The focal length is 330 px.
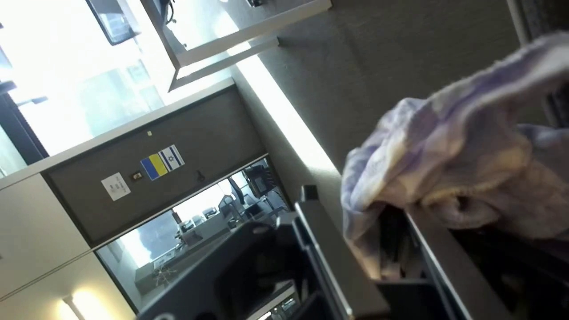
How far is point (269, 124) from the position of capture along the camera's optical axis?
14.349ft

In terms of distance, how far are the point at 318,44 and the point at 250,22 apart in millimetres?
936

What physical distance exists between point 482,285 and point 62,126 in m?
5.105

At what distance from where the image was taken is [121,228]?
427.1 cm

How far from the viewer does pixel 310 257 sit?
0.318 ft

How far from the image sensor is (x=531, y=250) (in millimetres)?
115

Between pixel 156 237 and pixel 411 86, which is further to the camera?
pixel 156 237

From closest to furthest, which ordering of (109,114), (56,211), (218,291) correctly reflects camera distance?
(218,291) → (56,211) → (109,114)

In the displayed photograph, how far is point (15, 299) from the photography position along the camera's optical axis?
3.771 metres

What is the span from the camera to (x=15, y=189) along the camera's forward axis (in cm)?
373.5

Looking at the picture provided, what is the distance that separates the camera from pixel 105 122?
4.399 metres

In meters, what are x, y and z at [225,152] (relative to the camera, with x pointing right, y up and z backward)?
(-0.905, 0.130, -4.817)

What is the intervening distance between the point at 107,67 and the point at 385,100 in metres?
3.927

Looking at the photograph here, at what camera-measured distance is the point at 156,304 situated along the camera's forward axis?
83 mm

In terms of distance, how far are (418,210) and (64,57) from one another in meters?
5.102

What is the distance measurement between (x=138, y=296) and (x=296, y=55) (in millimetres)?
3994

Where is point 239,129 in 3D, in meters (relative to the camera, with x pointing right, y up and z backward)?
(-0.701, 0.487, -4.907)

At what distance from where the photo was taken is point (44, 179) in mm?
3861

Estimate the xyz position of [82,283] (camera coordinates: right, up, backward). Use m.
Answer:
(-2.542, -1.518, -4.061)

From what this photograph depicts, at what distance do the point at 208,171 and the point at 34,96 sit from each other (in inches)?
91.04

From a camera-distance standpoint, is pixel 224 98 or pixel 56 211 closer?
pixel 56 211

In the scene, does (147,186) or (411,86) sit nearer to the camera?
(411,86)

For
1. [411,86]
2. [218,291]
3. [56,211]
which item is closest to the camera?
[218,291]
